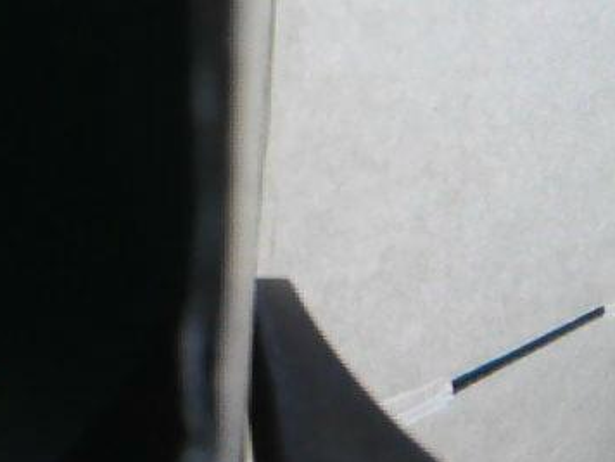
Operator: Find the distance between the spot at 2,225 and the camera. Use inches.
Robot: 4.4 inches
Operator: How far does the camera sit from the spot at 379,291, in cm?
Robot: 18.1 centimeters
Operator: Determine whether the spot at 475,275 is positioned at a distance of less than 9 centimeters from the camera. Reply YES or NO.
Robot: NO
